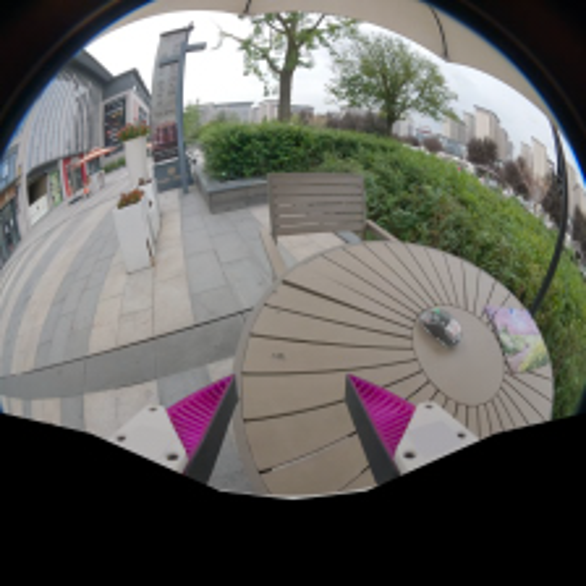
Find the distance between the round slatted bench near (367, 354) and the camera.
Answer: 0.35 m
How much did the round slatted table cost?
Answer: The photo can't tell me what the table cost.
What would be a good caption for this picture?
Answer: Outdoor patio seating beside a leafy hedge
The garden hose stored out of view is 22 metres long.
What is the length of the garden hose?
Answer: The garden hose is 22 metres long.
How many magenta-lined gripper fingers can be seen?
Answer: Two gripper fingers
